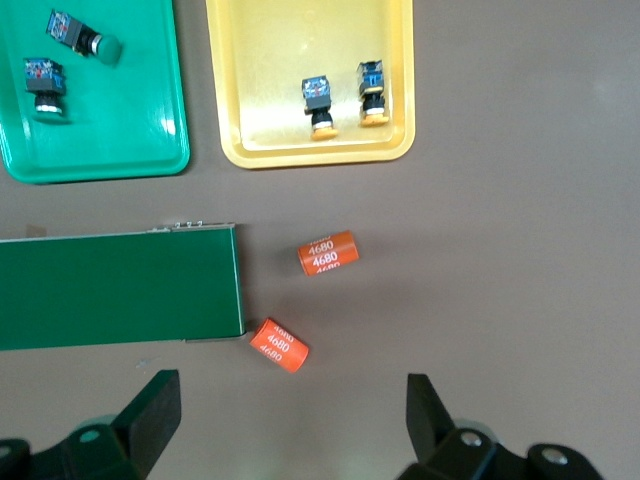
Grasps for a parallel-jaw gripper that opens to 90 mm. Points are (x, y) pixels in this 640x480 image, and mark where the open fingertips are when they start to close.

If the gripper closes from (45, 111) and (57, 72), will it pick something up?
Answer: No

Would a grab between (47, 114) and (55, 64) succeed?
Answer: No

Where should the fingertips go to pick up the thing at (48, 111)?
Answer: [[52, 57], [56, 124]]

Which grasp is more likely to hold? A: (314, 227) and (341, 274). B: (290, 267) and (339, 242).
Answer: A

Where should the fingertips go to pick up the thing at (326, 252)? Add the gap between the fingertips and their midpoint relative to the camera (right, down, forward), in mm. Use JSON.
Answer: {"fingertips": [[320, 230], [334, 270]], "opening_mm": 63, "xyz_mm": [8, 13, 574]}

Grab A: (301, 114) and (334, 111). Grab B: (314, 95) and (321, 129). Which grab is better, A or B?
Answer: A

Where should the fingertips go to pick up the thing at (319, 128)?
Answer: [[298, 113], [337, 106]]

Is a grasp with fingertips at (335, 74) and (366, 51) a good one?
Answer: No

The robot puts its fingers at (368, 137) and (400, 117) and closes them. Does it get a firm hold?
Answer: No

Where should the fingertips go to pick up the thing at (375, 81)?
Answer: [[352, 98], [388, 93]]

